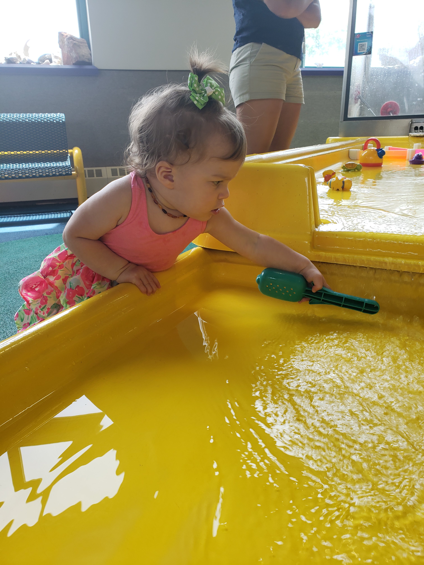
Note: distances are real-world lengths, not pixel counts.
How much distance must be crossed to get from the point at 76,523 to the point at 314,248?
0.58 meters

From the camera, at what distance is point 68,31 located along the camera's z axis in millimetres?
3193

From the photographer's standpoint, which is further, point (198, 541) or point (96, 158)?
point (96, 158)

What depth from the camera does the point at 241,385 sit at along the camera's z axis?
0.51m

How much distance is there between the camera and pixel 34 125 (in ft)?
8.86

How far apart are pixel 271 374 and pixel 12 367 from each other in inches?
12.7

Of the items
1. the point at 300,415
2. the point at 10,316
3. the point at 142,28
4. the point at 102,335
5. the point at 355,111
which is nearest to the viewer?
the point at 300,415

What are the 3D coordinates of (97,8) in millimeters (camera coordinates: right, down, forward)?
(-890, -2119, 3029)

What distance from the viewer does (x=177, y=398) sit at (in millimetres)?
489

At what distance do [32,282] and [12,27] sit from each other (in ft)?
10.6

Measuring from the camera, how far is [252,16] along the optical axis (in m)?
1.18

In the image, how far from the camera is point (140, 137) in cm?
70

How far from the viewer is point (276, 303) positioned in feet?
2.44

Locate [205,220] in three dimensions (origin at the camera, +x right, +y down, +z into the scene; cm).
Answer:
(-1, -11, 72)

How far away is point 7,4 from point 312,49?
264 centimetres

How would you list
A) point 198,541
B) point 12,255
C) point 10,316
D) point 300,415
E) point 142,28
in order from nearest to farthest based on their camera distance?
point 198,541
point 300,415
point 10,316
point 12,255
point 142,28

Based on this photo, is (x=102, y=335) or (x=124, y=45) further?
(x=124, y=45)

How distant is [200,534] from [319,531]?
0.32 feet

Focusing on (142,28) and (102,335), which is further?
(142,28)

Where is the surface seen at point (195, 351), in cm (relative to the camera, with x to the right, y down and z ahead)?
(-3, 11, 60)

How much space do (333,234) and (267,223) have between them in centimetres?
14

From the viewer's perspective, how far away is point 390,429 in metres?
0.42

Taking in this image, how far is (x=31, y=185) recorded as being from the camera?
3.06 m
